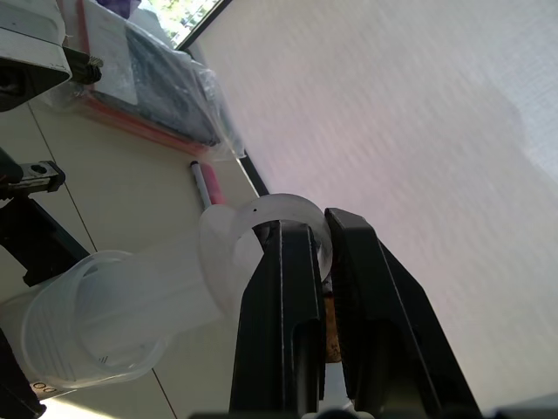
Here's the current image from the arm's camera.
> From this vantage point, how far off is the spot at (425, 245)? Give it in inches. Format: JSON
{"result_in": 30.0}
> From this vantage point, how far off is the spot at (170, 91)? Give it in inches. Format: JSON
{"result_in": 20.9}
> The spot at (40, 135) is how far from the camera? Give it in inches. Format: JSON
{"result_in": 14.4}
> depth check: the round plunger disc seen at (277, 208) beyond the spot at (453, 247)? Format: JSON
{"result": false}
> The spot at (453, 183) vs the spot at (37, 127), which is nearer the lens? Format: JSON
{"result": "spot at (37, 127)"}
